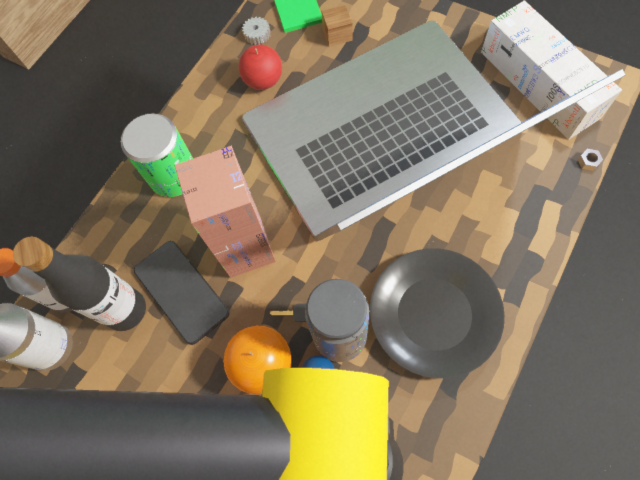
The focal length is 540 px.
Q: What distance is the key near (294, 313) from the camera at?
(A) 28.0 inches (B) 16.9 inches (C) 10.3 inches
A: A
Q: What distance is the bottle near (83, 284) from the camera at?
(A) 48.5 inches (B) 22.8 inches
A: B
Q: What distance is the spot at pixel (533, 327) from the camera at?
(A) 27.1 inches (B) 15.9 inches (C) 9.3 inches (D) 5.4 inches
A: A
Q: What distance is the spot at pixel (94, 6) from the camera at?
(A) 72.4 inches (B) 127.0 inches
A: A
